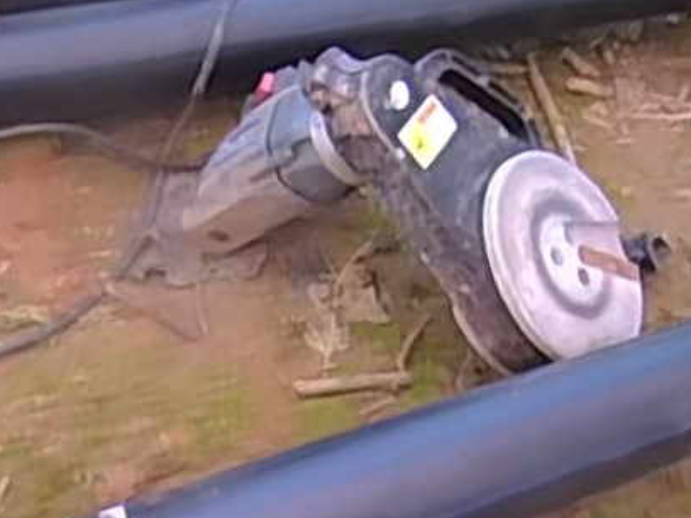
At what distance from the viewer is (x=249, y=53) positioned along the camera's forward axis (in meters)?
0.945

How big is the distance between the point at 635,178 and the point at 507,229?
11.84 inches

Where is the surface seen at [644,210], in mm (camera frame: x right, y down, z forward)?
(276, -45, 1001)

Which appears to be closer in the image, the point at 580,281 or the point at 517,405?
the point at 517,405

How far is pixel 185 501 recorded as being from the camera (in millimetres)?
617

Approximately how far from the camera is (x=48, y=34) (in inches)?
35.02

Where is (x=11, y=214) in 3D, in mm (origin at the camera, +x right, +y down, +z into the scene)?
(-272, -37, 891)

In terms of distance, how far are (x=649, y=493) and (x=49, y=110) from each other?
1.856ft

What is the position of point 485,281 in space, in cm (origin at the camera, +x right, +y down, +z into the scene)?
(9.8, 1.6, 76.2)

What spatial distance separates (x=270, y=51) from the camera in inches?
37.47

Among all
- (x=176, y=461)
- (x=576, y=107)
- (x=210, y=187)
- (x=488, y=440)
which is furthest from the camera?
(x=576, y=107)

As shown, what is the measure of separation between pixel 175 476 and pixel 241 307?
0.155 metres

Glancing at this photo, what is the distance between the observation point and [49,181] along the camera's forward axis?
916 mm

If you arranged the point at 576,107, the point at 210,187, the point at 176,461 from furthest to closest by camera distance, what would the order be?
the point at 576,107, the point at 210,187, the point at 176,461

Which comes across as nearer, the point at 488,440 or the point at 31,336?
the point at 488,440

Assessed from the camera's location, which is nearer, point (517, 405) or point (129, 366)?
point (517, 405)

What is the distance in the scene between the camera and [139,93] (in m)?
0.915

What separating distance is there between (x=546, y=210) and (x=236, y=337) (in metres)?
0.256

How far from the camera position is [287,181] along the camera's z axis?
2.631 feet

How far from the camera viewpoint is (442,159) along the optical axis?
0.772 meters

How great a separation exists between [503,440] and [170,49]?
43.8 centimetres

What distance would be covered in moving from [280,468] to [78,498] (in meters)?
0.181

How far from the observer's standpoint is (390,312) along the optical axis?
34.77 inches
